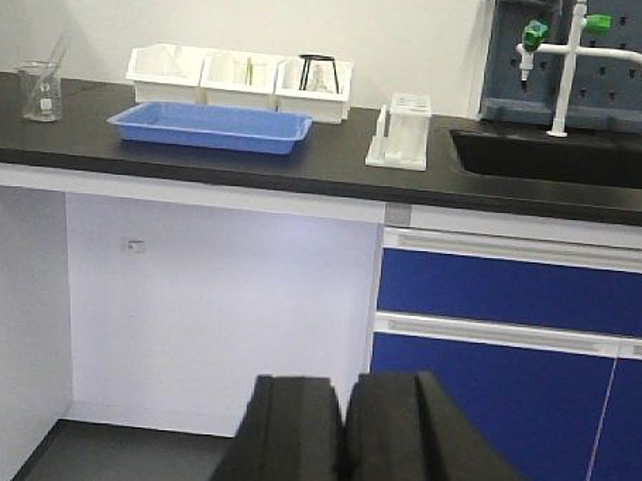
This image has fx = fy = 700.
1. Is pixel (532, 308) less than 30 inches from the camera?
no
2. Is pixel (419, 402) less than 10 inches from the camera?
yes
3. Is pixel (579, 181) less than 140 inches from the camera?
yes
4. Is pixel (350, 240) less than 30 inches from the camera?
no
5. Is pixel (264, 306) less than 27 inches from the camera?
no
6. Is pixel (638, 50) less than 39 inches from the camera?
no
